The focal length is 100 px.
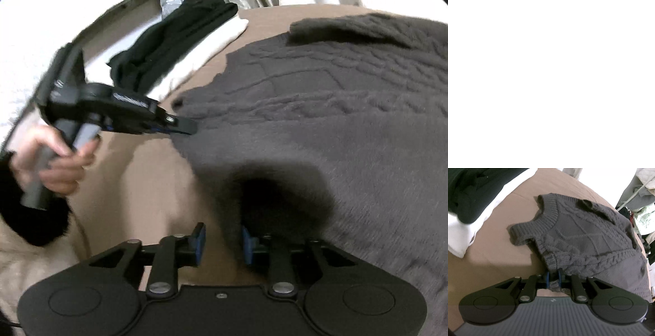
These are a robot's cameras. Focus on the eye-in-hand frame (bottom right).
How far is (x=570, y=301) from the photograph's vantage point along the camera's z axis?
0.062 meters

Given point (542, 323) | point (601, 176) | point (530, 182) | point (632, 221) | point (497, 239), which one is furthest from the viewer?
point (632, 221)

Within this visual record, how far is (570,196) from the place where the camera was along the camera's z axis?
0.254 meters

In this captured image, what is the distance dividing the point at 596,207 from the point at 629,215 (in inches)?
40.82

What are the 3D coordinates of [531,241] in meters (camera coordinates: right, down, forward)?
(-0.041, -0.023, 0.182)

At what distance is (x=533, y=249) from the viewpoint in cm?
18.3

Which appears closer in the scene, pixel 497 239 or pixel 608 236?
pixel 497 239

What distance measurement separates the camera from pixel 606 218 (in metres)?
0.292

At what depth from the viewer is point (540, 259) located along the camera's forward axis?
18.2 cm

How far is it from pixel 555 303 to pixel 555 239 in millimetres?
152

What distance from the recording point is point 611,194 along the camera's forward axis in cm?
62.6

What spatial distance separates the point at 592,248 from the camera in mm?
227

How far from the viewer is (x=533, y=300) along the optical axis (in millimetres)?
63

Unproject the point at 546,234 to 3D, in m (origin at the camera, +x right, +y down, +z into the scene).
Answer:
(-0.014, -0.038, 0.193)

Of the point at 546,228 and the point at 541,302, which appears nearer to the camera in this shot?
the point at 541,302

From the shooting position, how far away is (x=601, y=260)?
218 millimetres

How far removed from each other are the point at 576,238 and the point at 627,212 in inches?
44.90

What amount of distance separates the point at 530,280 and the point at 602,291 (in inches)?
2.67

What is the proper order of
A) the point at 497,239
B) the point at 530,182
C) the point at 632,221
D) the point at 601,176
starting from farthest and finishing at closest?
1. the point at 632,221
2. the point at 601,176
3. the point at 530,182
4. the point at 497,239

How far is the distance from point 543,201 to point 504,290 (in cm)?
22.3

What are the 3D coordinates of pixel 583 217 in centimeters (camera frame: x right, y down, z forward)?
(8.5, -10.1, 25.0)

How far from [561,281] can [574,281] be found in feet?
0.062

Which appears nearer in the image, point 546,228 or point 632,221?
point 546,228
